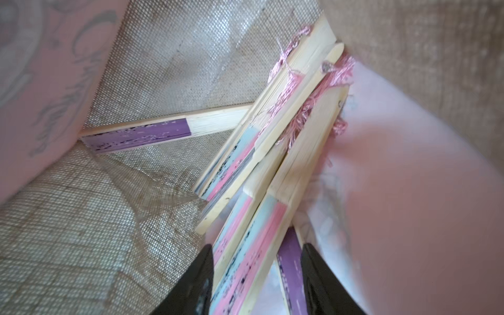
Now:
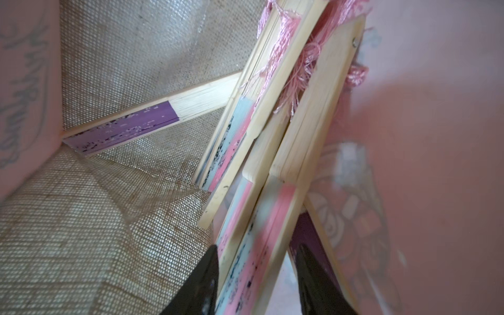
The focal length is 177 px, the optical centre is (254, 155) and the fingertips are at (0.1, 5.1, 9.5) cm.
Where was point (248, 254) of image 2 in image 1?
[243, 257]
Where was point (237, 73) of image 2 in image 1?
[247, 105]
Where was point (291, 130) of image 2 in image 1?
[288, 159]
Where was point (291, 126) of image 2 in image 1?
[288, 157]
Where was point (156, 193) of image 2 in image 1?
[158, 196]
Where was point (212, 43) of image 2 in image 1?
[231, 79]
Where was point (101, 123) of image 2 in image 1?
[121, 128]
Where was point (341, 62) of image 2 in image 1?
[330, 116]
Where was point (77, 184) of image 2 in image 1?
[94, 180]
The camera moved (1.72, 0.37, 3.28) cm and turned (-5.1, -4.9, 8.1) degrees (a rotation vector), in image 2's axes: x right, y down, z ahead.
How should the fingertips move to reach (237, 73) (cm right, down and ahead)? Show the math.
Match in image 1: (247, 105)
Lens distortion: small
Without the rotation = (247, 105) rotated by (5.1, 4.9, -8.1) degrees = (254, 88)
Shift in x = 254 − 237 = 17 px
Pixels from centre = 254 − 254 = 0 px
Depth = (focal length × move right − pixels from centre × move ahead) ÷ shift = (177 × 1.72 − 0 × 3.28) ÷ 17 = (304.44 − 0) ÷ 17 = 304.44 ÷ 17 = 17.9 cm
Right of the camera ≈ -1.7 cm
Down from the camera ≈ -7.7 cm
Offset = (right, down, depth) − fingertips = (-1.7, -7.7, 17.9) − (0.1, 5.1, 9.5) = (-1.8, -12.8, 8.4) cm
Between the fingers? no
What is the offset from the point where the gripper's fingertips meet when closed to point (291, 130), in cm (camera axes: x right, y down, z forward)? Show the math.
Match in image 1: (288, 159)
Lens distortion: small
Without the rotation = (288, 159) rotated by (5.1, 4.9, -8.1) degrees = (303, 137)
Shift in x = 303 − 291 = 12 px
Pixels from centre = 303 − 254 = 49 px
Depth = (focal length × move right − pixels from centre × move ahead) ÷ shift = (177 × 1.72 − 49 × 3.28) ÷ 12 = (304.44 − 160.72) ÷ 12 = 143.72 ÷ 12 = 12.0 cm
Right of the camera = (x − centre x) × depth ÷ focal length = (291 − 254) × 12.0 ÷ 177 = 2.5 cm
Down from the camera = (y − centre y) × depth ÷ focal length = (130 − 155) × 12.0 ÷ 177 = -1.7 cm
Offset = (right, down, depth) − fingertips = (2.5, -1.7, 12.0) − (0.1, 5.1, 9.5) = (2.4, -6.8, 2.5) cm
Between the fingers? no
